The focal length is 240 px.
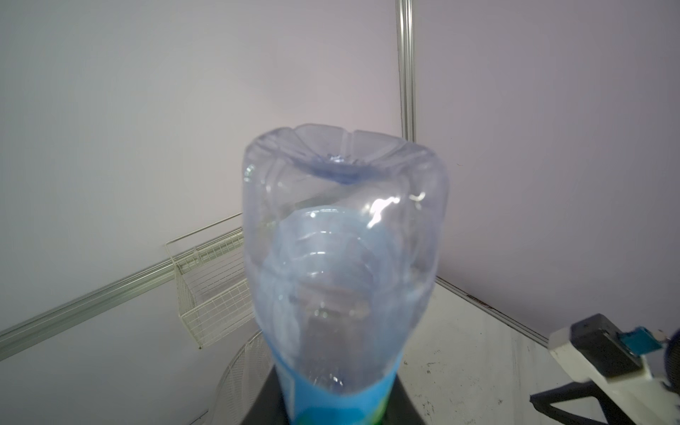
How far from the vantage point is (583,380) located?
0.197 meters

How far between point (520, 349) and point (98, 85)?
999 mm

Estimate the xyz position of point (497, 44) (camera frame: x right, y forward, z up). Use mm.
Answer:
(352, 513, 330)

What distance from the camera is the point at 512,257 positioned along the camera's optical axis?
65.6 cm

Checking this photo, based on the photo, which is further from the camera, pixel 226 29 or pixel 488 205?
pixel 488 205

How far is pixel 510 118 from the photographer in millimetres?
545

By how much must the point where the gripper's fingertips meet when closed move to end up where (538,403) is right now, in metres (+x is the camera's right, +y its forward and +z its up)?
(0.235, 0.179, -0.157)

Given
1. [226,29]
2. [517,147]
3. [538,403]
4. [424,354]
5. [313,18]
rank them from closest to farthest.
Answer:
[538,403] < [226,29] < [313,18] < [517,147] < [424,354]

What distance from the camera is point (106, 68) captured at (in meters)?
0.362

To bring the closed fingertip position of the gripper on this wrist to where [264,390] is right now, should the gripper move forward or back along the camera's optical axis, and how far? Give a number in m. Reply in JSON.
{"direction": "back", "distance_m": 0.029}

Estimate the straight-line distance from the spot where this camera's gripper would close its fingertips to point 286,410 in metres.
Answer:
0.036

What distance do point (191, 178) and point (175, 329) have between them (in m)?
0.318

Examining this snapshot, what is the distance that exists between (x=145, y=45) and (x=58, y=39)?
98 mm

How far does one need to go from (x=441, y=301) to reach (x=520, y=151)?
1.516ft

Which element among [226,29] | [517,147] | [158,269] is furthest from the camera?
[517,147]

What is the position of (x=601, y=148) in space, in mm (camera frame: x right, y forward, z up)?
(502, 448, 105)

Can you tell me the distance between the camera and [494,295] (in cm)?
74.2

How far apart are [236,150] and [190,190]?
0.375 feet

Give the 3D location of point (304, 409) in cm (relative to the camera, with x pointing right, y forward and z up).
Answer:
(-0.7, 6.0, -4.7)

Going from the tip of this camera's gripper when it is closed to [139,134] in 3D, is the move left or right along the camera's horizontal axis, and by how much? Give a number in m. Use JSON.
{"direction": "left", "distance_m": 0.327}

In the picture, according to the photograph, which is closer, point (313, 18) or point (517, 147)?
point (313, 18)

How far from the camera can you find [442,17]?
0.578m

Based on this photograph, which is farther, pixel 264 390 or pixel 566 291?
pixel 566 291

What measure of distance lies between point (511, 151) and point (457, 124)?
14.5 centimetres

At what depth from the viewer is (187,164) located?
1.488ft

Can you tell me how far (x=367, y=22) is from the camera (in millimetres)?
591

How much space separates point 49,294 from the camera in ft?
1.289
